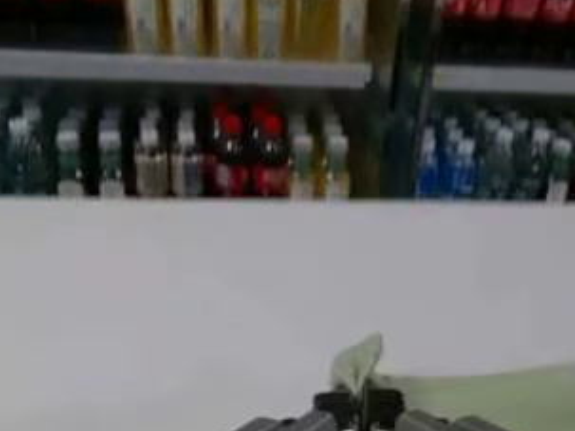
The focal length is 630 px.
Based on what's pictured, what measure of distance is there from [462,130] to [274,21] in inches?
20.13

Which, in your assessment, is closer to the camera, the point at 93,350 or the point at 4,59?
the point at 93,350

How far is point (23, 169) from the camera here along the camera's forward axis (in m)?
1.150

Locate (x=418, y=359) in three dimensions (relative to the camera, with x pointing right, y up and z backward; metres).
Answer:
(0.072, -0.080, -0.337)

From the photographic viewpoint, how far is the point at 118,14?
1074 millimetres

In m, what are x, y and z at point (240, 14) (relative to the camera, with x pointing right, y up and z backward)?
(-0.080, 0.344, -1.090)

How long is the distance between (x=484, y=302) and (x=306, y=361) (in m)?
0.128

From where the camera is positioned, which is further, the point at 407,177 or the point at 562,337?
the point at 407,177

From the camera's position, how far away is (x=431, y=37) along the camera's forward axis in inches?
41.27

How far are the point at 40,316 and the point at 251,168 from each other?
0.873 m

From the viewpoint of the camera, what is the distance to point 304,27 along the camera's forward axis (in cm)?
112.5

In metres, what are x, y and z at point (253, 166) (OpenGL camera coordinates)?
(-0.064, 0.093, -1.206)

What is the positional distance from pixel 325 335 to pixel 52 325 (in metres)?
0.150

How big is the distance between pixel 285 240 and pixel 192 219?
68 mm

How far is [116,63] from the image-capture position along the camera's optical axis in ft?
3.493

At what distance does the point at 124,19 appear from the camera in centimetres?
108.2

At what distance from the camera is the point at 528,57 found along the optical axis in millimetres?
1202

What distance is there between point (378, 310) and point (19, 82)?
3.780 ft

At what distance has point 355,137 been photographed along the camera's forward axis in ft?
4.115

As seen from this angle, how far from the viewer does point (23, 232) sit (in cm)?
42.0

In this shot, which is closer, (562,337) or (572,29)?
(562,337)
